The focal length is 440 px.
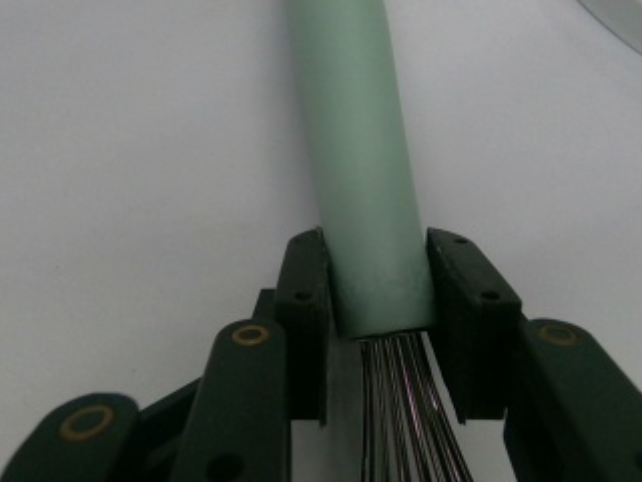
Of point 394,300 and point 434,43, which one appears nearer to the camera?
point 394,300

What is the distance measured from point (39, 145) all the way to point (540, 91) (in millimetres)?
138

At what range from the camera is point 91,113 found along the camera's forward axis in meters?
0.12

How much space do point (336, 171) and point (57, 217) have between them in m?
0.07

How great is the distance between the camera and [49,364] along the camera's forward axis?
105 mm

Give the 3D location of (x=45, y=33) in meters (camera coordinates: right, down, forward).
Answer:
(-0.074, -0.056, 0.118)

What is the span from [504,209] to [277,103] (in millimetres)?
68

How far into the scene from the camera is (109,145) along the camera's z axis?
0.11 metres

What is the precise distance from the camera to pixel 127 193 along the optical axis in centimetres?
11.3

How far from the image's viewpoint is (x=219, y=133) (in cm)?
11.6

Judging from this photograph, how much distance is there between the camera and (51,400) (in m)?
0.10

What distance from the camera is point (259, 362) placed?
0.202 ft

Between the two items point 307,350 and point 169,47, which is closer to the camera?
point 307,350

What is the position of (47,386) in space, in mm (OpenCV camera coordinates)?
(-65, 35, 105)

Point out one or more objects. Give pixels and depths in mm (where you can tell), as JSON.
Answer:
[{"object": "pale green handle", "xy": [362, 171], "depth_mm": 82}, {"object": "wires", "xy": [402, 400]}]

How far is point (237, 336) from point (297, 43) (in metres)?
0.06

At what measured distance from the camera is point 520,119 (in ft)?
0.40

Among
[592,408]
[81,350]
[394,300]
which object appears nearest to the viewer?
[592,408]
